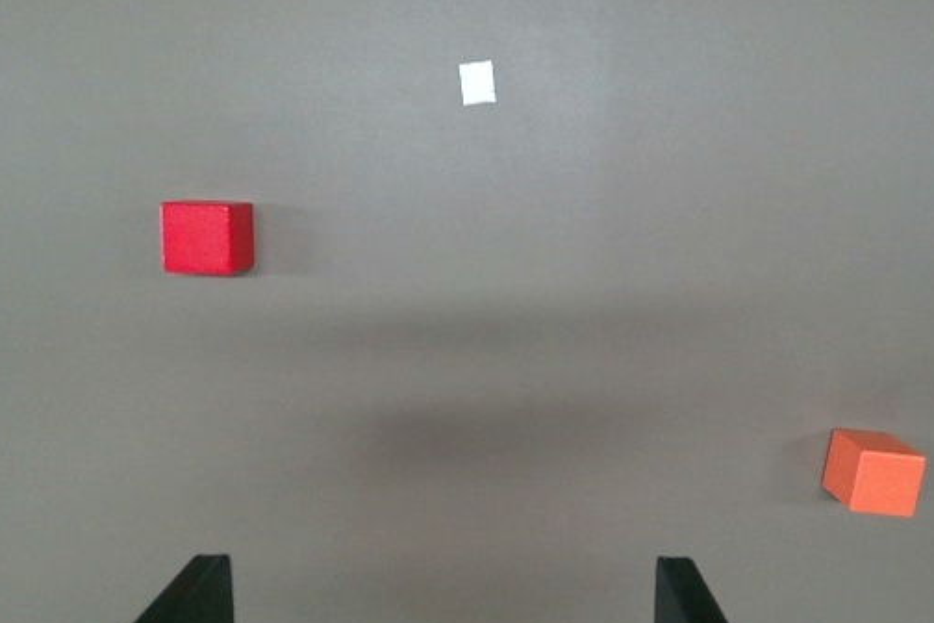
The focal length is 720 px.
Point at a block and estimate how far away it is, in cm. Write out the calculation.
Location: (875, 470)
Opposite edges: (866, 513), (881, 433)
Apparent size = √((881 - 866)² + (513 - 433)²) = 81 px
True size ≈ 6.4 cm
Distance from the camera = focal length × true size / apparent size = 720 × 6.4 / 81 = 56.9 cm
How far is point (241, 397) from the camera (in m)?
0.57
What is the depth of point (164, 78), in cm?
52.6
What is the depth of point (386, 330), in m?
0.56
